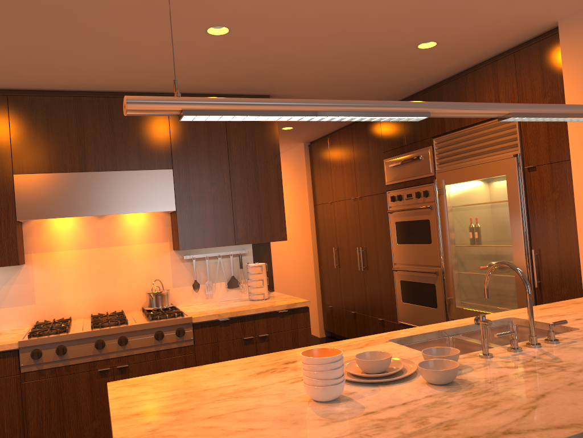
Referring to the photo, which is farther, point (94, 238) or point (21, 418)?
point (94, 238)

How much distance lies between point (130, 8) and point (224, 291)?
245 centimetres

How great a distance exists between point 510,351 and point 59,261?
10.5ft

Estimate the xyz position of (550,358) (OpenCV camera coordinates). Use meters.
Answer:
(0.95, 0.51, 1.86)

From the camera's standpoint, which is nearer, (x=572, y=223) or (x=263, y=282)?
(x=572, y=223)

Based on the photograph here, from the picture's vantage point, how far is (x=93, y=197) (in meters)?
3.63

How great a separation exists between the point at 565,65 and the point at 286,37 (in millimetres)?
1696

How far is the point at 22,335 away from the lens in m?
3.32

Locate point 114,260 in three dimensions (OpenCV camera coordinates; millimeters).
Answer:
(-1385, 328, 3955)

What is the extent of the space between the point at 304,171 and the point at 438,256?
2797 mm

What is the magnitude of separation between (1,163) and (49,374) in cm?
145

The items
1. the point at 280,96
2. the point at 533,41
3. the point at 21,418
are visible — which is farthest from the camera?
the point at 280,96

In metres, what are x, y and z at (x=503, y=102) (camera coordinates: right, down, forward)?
(1.50, -0.82, 3.57)

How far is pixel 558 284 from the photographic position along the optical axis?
10.7 feet

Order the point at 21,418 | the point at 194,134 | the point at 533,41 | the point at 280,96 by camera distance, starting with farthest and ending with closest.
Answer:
the point at 280,96
the point at 194,134
the point at 533,41
the point at 21,418

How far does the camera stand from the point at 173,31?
2756mm

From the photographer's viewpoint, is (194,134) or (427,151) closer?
(194,134)

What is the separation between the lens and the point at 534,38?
10.9ft

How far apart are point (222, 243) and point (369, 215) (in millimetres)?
1991

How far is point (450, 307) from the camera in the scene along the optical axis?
422cm

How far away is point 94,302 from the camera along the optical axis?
389 cm

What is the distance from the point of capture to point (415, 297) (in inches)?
185

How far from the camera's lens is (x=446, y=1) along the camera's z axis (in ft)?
8.72
